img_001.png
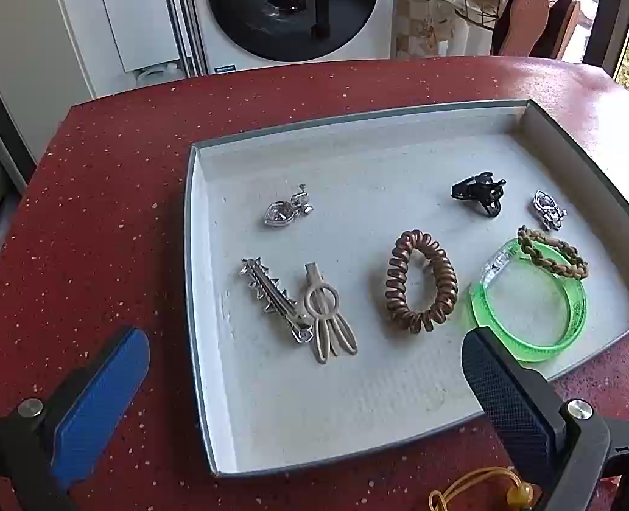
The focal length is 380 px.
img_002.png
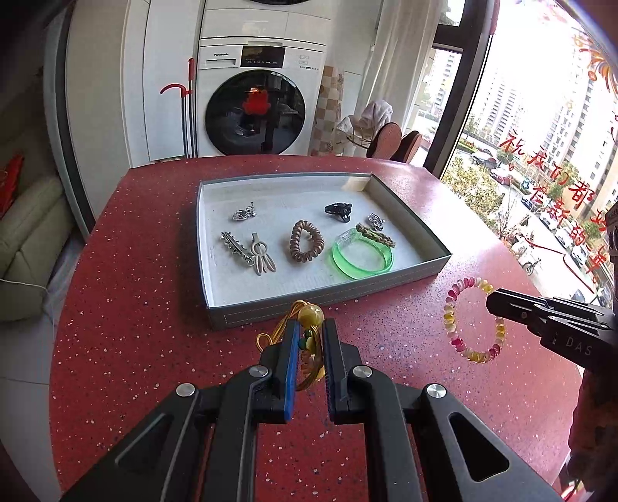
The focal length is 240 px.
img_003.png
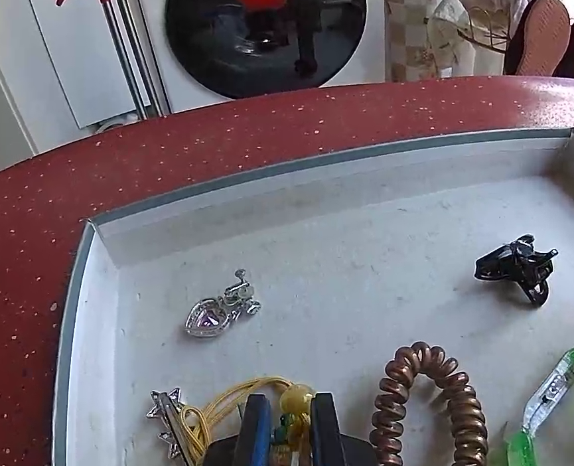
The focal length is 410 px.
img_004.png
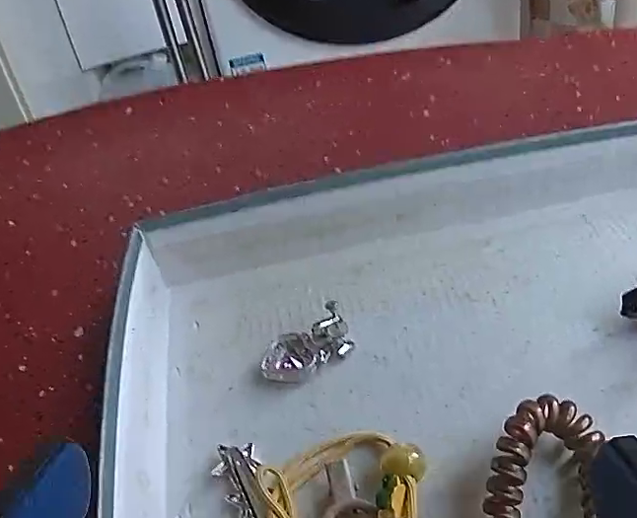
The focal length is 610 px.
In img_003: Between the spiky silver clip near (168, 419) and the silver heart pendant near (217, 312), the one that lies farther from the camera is the silver heart pendant.
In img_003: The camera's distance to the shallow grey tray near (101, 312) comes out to 16.9 centimetres.
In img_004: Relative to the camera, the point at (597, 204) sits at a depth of 24.0 centimetres.
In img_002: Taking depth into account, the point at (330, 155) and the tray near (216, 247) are 125.0 centimetres apart.
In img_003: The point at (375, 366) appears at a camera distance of 14.7 centimetres.
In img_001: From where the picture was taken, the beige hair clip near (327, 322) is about 19.7 centimetres away.
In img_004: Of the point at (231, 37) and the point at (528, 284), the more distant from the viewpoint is the point at (231, 37).
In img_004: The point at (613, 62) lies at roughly 33.1 centimetres from the camera.
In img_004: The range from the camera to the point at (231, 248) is 23.7 centimetres.
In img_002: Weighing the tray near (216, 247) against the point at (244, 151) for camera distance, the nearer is the tray near (216, 247).
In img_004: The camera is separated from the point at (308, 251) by 24.2 centimetres.
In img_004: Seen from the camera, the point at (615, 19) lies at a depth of 109.0 centimetres.
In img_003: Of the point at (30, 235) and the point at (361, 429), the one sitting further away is the point at (30, 235).
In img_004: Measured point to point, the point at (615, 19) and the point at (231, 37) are 78.5 centimetres apart.
